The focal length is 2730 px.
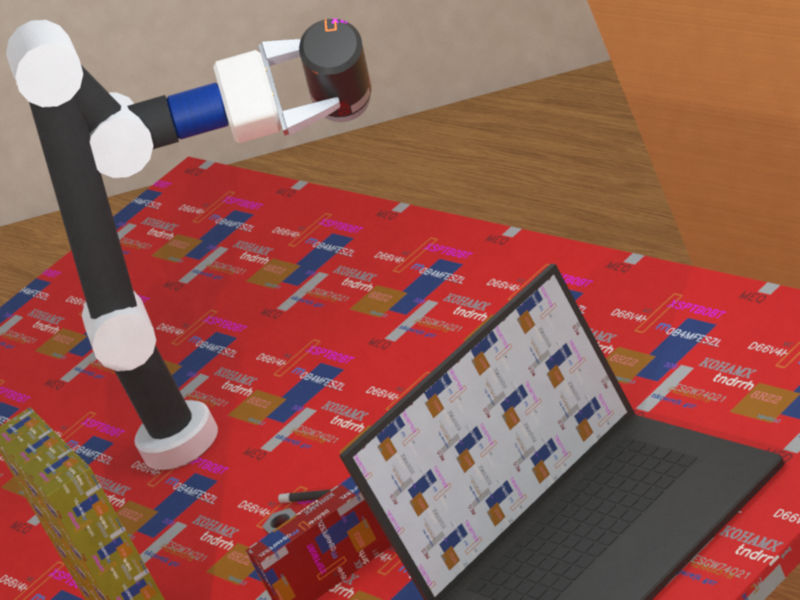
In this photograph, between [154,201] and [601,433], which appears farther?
[154,201]

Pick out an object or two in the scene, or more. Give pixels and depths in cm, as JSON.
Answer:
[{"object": "box", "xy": [319, 545], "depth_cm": 298.9}, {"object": "jar", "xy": [336, 67], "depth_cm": 315.1}]

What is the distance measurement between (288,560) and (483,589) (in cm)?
23.0

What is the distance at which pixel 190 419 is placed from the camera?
335.5cm

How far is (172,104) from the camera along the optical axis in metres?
3.195

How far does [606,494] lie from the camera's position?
293.8 centimetres

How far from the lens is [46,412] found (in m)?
3.585

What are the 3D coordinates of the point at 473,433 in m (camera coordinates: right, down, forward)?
(0.079, 0.142, 2.912)

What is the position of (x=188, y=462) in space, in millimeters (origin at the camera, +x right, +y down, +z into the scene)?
(-259, 199, 3342)

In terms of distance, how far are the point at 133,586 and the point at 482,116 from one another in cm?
310.4

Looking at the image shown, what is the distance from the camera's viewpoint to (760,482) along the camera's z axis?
286.0cm

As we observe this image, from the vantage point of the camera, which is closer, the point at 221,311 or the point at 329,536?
the point at 329,536

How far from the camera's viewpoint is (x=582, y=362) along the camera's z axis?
2.995 m

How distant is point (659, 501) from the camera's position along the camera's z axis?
2.895 meters

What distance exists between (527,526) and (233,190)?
1.104 m

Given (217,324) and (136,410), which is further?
(217,324)

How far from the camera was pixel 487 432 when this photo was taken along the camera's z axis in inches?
115.06

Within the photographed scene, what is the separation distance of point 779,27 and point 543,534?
1431 mm
